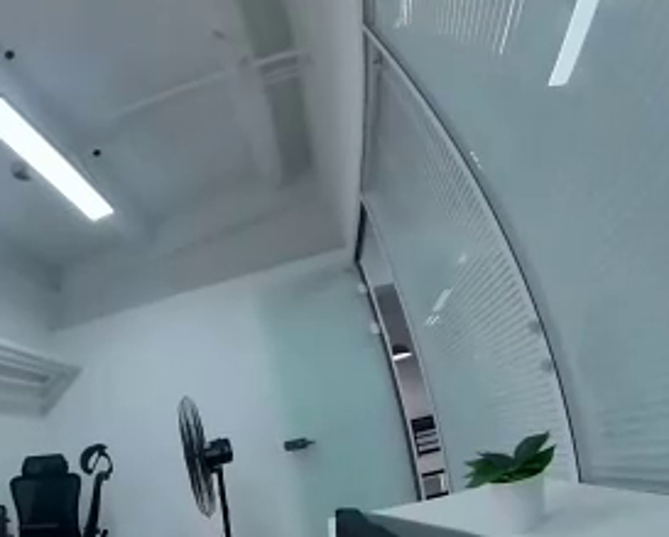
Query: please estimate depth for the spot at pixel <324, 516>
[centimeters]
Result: 239.4 cm
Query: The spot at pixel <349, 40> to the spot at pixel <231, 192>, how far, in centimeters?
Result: 223.6 cm
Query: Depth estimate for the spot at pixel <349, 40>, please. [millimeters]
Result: 1578 mm
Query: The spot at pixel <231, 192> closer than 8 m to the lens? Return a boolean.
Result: true
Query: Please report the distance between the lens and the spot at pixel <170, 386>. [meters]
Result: 2.743 m
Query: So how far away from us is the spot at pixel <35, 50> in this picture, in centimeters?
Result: 161.9 cm
